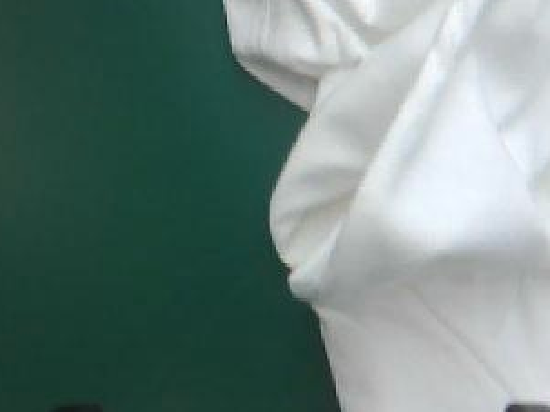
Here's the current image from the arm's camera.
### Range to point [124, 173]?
36.3 cm.

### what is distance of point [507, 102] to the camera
31.3 cm.

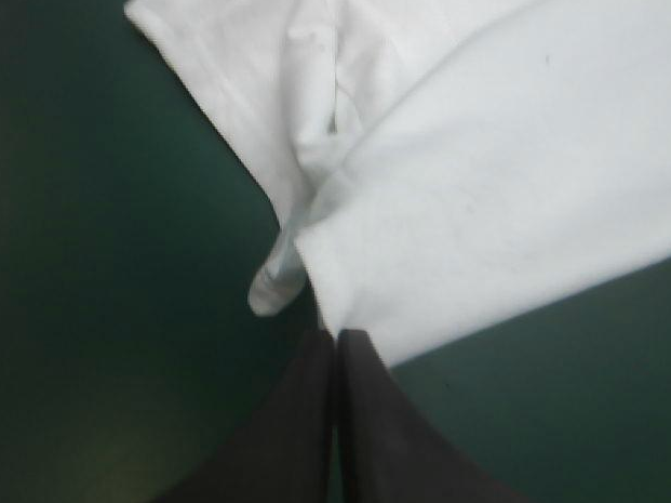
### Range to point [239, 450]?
7.4 cm.

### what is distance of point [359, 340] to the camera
11.1 cm.

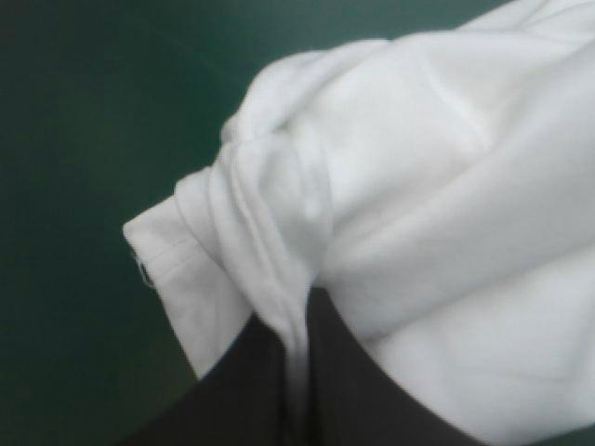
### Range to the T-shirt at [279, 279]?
10.5 cm.

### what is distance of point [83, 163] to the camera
17.1 cm.

